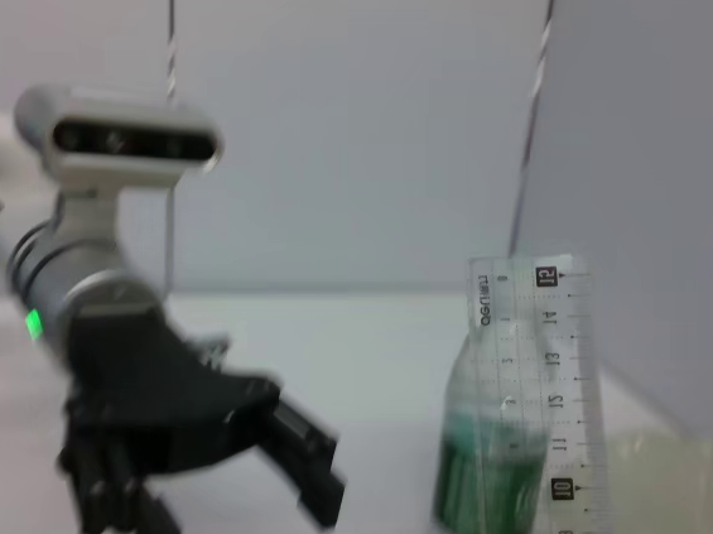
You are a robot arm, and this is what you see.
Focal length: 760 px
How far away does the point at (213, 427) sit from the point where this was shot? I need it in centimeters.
31.0 cm
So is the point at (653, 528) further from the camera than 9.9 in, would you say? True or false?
True
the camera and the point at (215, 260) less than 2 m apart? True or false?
True
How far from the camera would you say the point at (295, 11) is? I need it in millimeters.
766 mm
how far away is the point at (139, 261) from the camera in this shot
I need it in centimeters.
82.4 cm
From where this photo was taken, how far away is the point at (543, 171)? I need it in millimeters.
846 mm
